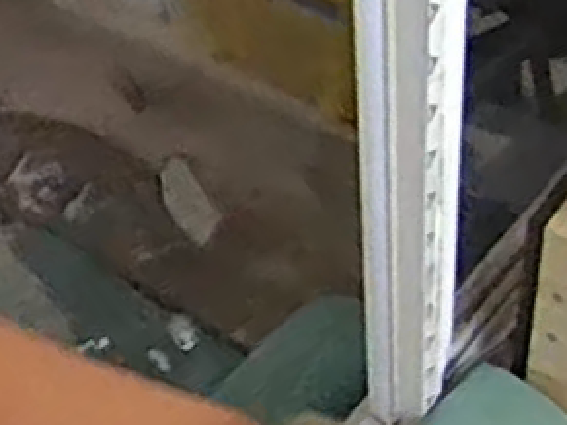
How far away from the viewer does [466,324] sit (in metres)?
1.475

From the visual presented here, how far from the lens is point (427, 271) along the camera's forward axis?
1221 mm

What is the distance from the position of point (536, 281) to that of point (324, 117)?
31.1 centimetres

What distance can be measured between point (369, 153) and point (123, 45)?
2.023 ft

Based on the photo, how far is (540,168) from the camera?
1.973 m

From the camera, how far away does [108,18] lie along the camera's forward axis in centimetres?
164.7

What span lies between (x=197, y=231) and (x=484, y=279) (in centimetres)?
34.8

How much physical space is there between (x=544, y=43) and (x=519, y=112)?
0.139m

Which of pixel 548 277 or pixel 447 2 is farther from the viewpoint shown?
pixel 548 277

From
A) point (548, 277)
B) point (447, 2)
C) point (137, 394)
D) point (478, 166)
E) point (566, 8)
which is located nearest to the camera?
point (137, 394)

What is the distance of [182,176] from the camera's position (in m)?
1.444

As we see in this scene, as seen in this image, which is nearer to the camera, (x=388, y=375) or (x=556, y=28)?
(x=388, y=375)

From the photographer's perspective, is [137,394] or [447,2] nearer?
[137,394]

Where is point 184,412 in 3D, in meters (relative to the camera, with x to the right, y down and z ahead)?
(-0.036, 0.073, 0.439)

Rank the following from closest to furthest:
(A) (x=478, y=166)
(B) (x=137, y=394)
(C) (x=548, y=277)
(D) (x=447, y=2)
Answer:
(B) (x=137, y=394) < (D) (x=447, y=2) < (C) (x=548, y=277) < (A) (x=478, y=166)

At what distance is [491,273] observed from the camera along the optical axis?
141.3 cm

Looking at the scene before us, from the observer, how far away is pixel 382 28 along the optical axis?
1015mm

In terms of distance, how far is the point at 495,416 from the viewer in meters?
1.453

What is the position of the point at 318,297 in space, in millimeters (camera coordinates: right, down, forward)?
(53, 126, 1772)

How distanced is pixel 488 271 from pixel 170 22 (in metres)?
0.531

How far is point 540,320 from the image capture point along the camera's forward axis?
1335mm

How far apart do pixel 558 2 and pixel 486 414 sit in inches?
26.94

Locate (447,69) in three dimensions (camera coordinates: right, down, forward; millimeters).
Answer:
(145, -127, 1046)
